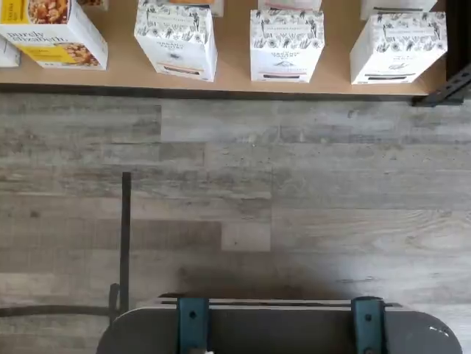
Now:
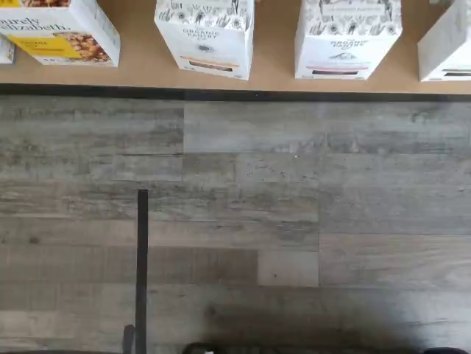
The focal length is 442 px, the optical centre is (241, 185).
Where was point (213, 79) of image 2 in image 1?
[184, 81]
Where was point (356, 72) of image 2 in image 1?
[298, 76]
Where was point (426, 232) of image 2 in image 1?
[358, 207]
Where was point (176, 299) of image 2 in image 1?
[154, 262]
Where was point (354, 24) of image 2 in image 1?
[288, 40]
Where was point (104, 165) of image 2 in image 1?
[94, 152]
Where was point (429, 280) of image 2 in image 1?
[360, 245]
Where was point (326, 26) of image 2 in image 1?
[266, 41]
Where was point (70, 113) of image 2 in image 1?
[65, 109]
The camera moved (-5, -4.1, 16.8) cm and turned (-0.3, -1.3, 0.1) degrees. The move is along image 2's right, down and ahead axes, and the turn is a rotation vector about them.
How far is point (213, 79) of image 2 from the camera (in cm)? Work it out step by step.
Match in image 1: (184, 81)
Lens distortion: small
With the camera's turn undone = (184, 81) rotated by (0.3, 1.3, -0.1) degrees = (194, 79)
Disparity in x = 194 − 213 = -19 px
Pixels from centre = 194 − 241 = -47 px
Depth = (focal length × move right − pixels from centre × move ahead) / disparity = (442 × (-5) − (-47) × 16.8) / (-19) = (-2210 − (-789.6)) / (-19) = -1420.4 / (-19) = 74.8 cm
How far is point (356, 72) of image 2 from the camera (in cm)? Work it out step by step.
Match in image 1: (298, 76)
Lens distortion: small
With the camera's turn undone = (298, 76) rotated by (0.3, 1.3, -0.1) degrees = (308, 73)
Disparity in x = 308 − 356 = -48 px
Pixels from centre = 308 − 241 = 67 px
Depth = (focal length × move right − pixels from centre × move ahead) / disparity = (442 × (-5) − 67 × 16.8) / (-48) = (-2210 − 1125.6) / (-48) = -3335.6 / (-48) = 69.5 cm
